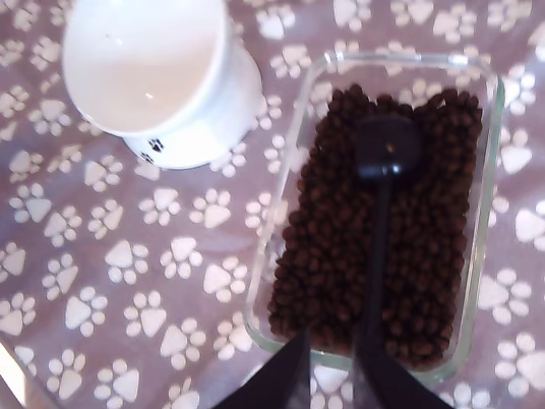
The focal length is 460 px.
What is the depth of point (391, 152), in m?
0.26
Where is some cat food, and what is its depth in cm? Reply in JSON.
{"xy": [327, 234], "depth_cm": 27.0}
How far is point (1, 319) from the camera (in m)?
0.35
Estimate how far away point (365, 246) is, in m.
0.26
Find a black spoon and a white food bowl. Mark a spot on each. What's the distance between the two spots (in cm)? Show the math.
Black spoon: pixel (387, 148), depth ≈ 25.7 cm
White food bowl: pixel (145, 61), depth ≈ 32.4 cm
Offset in the image plane ≈ 17.7 cm
Depth offset = 32.4 − 25.7 = 6.7 cm
Total distance = √(offset in the image plane² + depth offset²) = √(17.7² + 6.7²) = 18.9 cm
